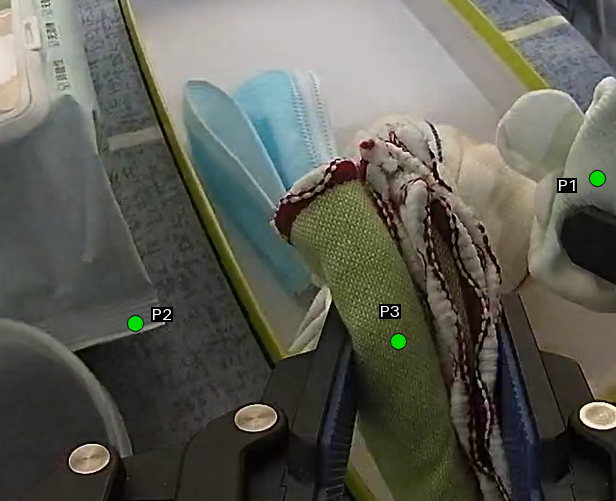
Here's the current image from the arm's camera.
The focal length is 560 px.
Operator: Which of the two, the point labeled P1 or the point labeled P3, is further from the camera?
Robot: point labeled P1
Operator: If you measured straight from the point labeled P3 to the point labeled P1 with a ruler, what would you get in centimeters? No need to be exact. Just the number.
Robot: 8
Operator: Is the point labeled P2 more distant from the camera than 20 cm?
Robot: no
